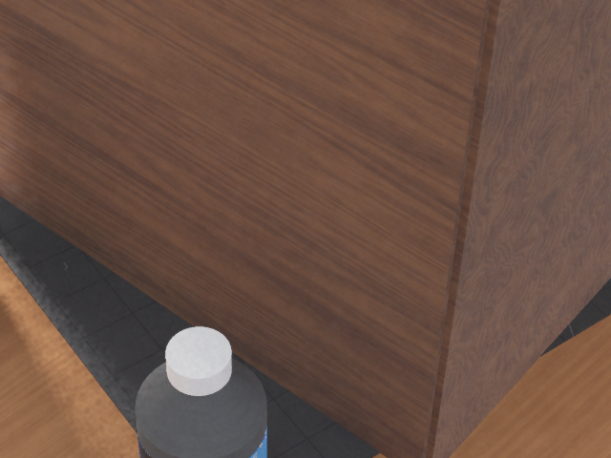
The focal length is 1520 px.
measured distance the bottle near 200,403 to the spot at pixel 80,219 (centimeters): 22.7
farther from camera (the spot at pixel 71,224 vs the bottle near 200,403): spot at pixel 71,224
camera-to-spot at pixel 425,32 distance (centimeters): 60.2
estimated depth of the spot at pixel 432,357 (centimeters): 73.2
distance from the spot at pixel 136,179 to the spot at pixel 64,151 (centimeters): 5.8
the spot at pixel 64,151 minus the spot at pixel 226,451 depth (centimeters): 14.9
